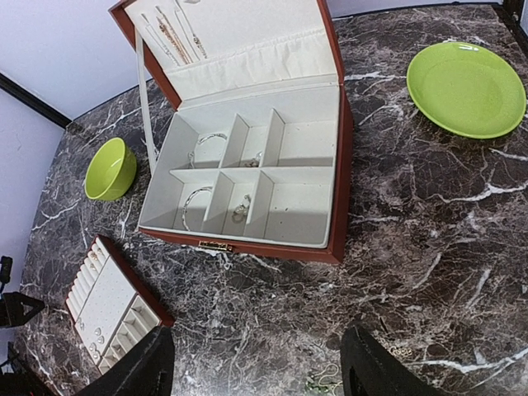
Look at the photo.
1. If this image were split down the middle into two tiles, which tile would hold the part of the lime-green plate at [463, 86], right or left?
right
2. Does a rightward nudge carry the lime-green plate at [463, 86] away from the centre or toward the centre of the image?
away from the centre
